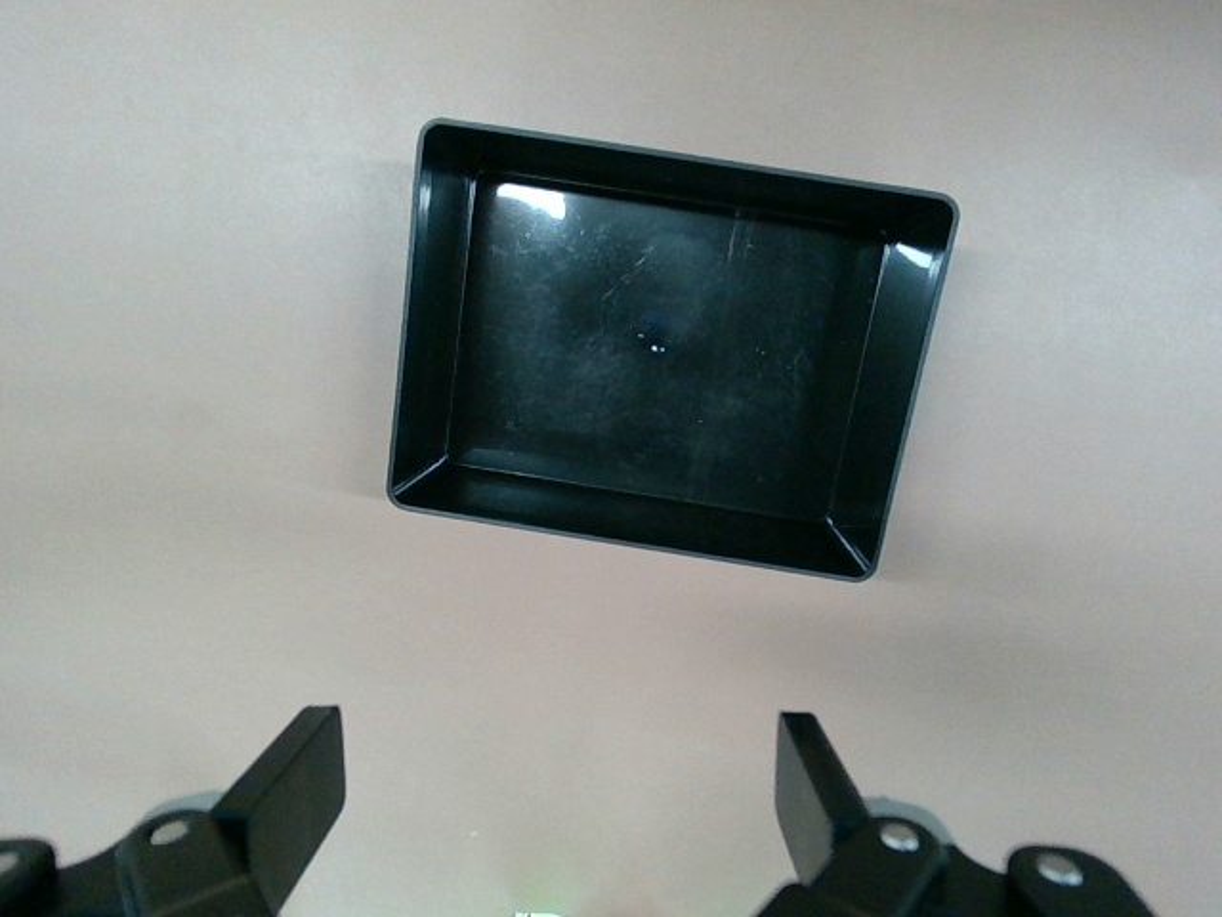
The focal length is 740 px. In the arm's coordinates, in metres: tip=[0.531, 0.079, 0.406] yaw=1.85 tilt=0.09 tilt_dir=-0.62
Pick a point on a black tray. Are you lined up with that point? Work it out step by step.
Black tray: pixel (663, 348)
Spot straight below the gripper: (635, 446)
Error right in the image ≈ 0.021 m
Error up in the image ≈ 0.074 m
Image right, in the arm's axes = (cos(yaw), sin(yaw)) = (cos(1.85), sin(1.85)) = (-0.276, 0.961)
Image up, in the arm's axes = (-sin(yaw), cos(yaw)) = (-0.961, -0.276)
Move = error right × image right + error up × image up = 0.021 × (-0.276, 0.961) + 0.074 × (-0.961, -0.276) = (-0.077, 0.000) m
New position = tip + move = (0.531, 0.079) + (-0.077, 0.000) = (0.454, 0.079) m
Length of the move = √((-0.077)² + 0.000²) = 0.077 m
Lined up (within 0.02 m)? 0.077 ≥ 0.02, so no
